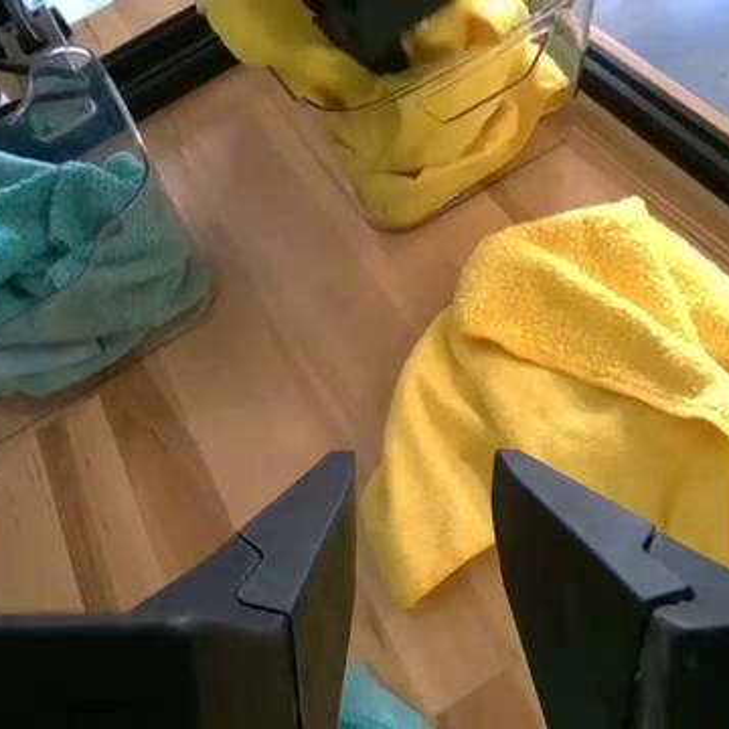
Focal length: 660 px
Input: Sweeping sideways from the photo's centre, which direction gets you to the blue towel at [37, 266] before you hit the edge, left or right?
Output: left
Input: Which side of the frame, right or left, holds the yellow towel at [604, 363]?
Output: right
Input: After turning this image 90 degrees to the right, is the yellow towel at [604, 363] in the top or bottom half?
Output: bottom
